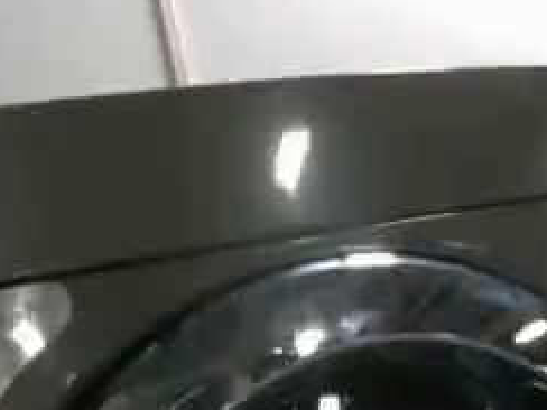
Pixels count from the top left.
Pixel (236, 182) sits 53.6 centimeters from the camera.
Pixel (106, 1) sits 143.6 centimeters from the camera.
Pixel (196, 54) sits 145.3 centimeters from the camera.
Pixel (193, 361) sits 47.9 centimeters from the camera.
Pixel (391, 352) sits 50.1 centimeters from the camera.
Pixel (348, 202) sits 54.8 centimeters from the camera.
